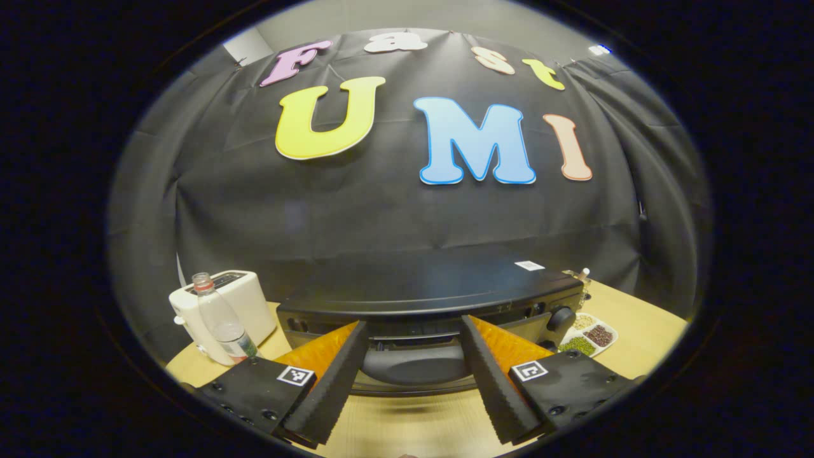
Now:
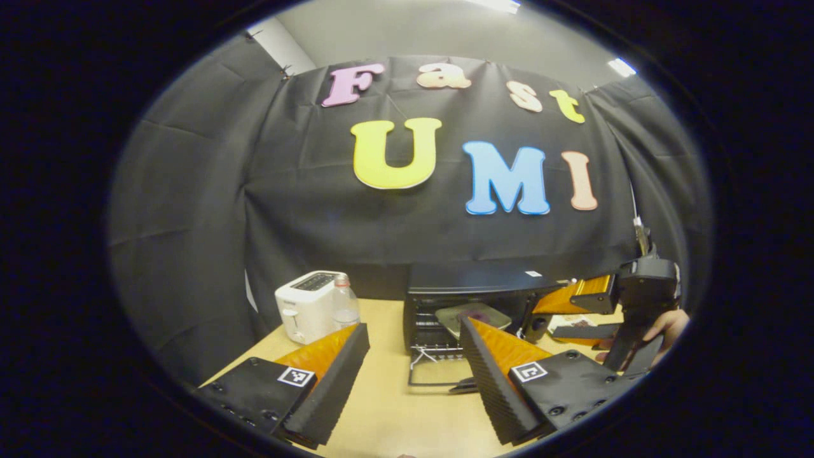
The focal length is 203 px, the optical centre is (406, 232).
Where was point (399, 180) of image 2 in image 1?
[325, 146]
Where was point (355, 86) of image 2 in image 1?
[297, 63]
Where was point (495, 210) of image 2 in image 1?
[461, 178]
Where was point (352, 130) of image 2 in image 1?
[281, 101]
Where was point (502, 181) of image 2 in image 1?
[469, 142]
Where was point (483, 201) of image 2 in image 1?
[444, 166]
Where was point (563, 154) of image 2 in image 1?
[545, 116]
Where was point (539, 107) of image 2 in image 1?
[511, 70]
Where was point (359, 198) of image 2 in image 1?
[281, 175]
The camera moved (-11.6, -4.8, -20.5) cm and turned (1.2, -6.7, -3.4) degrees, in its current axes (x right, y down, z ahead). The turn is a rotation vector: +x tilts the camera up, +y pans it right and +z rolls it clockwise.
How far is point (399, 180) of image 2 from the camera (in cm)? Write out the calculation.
Match in image 1: (325, 146)
Lens distortion: too large to triangulate
Depth ≈ 69.6 cm
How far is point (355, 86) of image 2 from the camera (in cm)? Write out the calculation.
Match in image 1: (297, 63)
Lens distortion: too large to triangulate
Depth ≈ 75.6 cm
